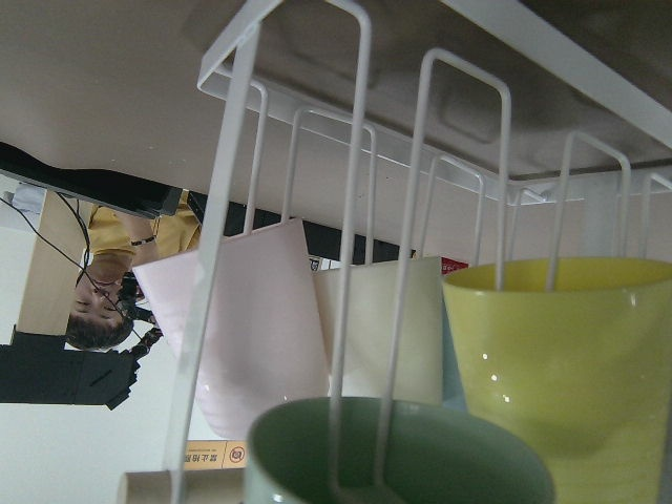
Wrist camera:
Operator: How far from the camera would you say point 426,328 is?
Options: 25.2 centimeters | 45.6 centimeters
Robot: 25.2 centimeters
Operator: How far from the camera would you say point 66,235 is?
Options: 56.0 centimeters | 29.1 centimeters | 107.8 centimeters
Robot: 107.8 centimeters
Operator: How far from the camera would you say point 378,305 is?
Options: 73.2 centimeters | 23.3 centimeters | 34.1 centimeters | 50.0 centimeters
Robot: 23.3 centimeters
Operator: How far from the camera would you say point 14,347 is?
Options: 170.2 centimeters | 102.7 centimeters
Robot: 102.7 centimeters
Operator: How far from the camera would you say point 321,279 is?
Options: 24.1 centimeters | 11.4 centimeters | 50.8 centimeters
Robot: 24.1 centimeters
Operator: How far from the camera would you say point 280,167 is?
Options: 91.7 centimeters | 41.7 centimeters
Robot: 41.7 centimeters
